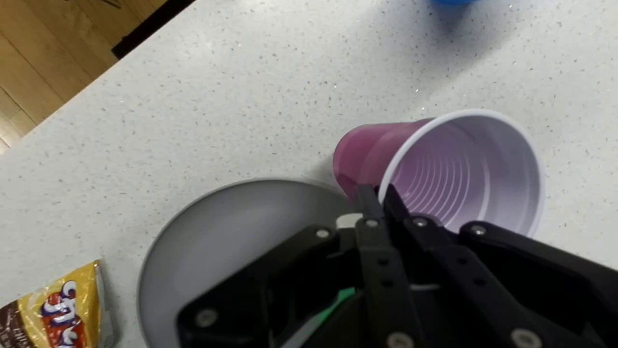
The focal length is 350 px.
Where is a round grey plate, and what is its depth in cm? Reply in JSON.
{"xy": [230, 226], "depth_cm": 34.2}
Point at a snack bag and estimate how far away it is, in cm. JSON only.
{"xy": [56, 318], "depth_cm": 33.3}
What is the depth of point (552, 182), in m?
0.365
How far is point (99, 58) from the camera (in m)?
1.091
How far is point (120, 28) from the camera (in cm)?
107.7
